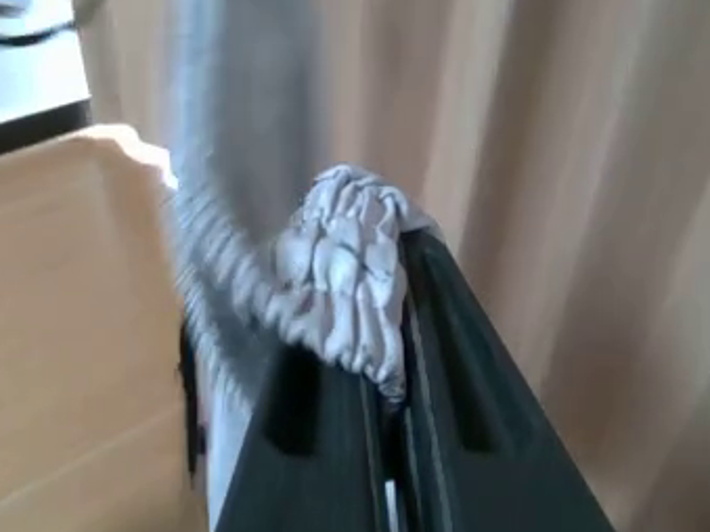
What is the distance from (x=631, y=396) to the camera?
849mm

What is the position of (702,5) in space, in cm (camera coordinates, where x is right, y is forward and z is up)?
(29.7, 59.2, 22.3)

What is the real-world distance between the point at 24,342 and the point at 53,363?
9.3cm

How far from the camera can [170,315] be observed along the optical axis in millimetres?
1371

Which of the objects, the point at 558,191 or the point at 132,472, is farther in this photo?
the point at 132,472

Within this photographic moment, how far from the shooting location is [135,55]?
4.408ft

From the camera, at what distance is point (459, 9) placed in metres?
0.765

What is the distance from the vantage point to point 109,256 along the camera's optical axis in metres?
1.507

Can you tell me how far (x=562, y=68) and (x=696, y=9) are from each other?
0.134 meters

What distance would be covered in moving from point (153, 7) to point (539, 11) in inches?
30.20

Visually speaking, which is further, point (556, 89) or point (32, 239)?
point (32, 239)

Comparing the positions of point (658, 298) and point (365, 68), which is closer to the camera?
point (658, 298)

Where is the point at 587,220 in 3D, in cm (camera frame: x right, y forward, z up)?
(26.5, 78.8, 5.1)

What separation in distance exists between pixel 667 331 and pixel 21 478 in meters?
0.995

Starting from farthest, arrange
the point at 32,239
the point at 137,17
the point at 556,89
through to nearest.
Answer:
the point at 32,239
the point at 137,17
the point at 556,89

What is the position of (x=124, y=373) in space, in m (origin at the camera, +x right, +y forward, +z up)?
(-0.430, 1.251, -0.202)

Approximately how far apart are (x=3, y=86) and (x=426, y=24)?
151.6 cm

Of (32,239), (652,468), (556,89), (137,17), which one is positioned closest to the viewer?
(556,89)

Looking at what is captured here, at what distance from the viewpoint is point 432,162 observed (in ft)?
2.978

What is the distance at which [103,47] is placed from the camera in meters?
1.446

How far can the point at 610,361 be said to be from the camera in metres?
0.847

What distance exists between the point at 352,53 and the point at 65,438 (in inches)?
31.57

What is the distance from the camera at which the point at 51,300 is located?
1402 mm
